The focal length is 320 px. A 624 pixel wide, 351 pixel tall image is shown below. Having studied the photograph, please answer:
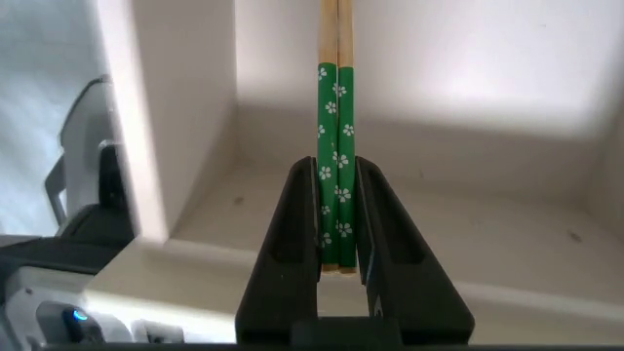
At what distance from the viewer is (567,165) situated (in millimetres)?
272

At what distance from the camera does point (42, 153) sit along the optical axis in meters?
0.83

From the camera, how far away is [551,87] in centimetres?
24.4

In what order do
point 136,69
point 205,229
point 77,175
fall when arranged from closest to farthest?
point 136,69 → point 205,229 → point 77,175

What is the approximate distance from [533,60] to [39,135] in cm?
102.3

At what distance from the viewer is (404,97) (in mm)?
272

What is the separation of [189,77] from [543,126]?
0.901ft

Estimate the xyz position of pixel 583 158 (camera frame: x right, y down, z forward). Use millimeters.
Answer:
(230, -13, 266)

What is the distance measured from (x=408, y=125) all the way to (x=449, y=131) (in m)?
0.04

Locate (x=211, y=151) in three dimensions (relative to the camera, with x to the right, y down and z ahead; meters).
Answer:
(-0.078, -0.018, 0.250)

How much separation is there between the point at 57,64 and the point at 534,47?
33.99 inches

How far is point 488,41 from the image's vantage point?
0.24 m

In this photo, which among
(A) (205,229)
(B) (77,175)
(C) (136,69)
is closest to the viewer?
(C) (136,69)

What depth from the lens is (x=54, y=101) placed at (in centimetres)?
73.4

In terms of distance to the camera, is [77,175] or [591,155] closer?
[591,155]

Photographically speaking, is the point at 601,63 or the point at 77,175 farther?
the point at 77,175

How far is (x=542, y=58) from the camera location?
0.774ft

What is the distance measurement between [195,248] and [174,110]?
88mm

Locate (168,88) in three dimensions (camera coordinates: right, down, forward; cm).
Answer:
(-8.0, -4.8, 17.9)

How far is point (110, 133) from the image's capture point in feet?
1.64

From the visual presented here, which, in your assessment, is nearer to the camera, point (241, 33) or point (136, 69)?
point (136, 69)

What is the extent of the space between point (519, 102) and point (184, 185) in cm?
26.5

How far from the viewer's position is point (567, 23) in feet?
0.74
